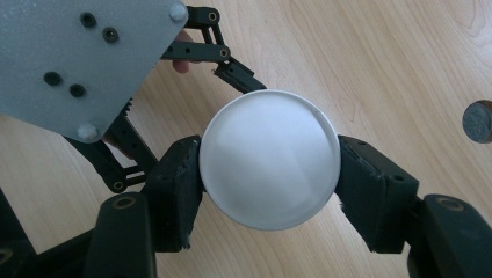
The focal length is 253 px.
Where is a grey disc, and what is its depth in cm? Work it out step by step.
Pixel: (478, 122)
Endpoints: (477, 101), (477, 142)
Apparent size = 142 − 101 = 41 px
Physical size ≈ 4.6 cm
Distance = focal length × physical size ÷ apparent size = 253 × 4.6 ÷ 41 = 28.4 cm
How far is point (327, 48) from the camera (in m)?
0.281
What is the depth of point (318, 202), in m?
0.092
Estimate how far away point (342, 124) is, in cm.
28.1
